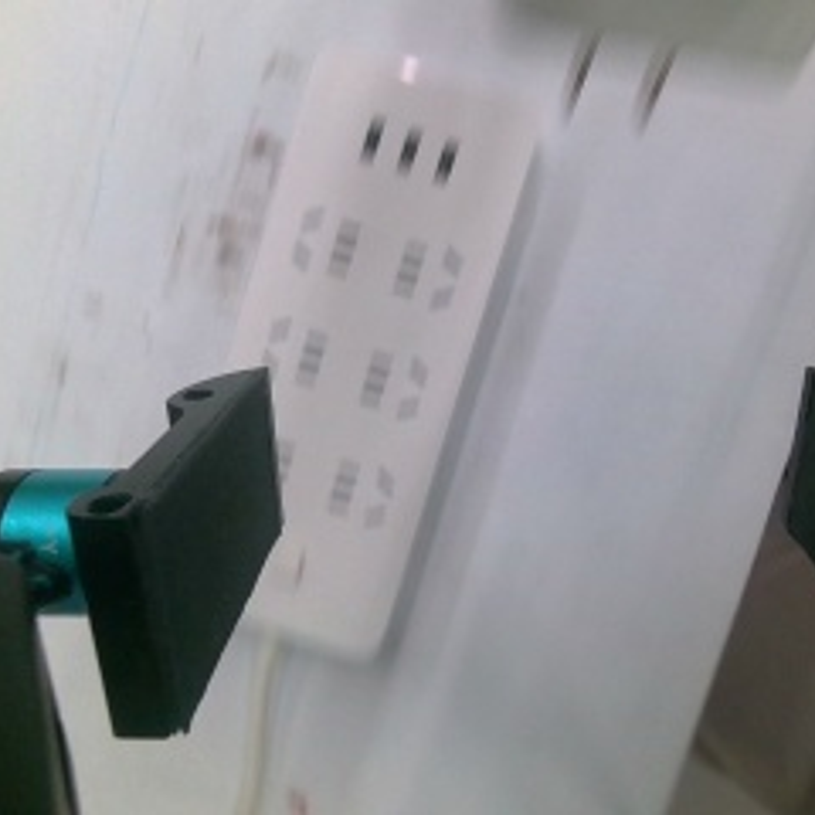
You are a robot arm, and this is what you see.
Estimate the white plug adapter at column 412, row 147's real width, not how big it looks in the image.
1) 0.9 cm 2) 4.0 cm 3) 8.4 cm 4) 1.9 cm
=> 3) 8.4 cm
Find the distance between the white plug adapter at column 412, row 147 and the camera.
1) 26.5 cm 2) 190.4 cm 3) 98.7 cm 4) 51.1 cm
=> 1) 26.5 cm
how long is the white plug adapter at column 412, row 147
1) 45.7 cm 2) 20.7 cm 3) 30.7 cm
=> 2) 20.7 cm
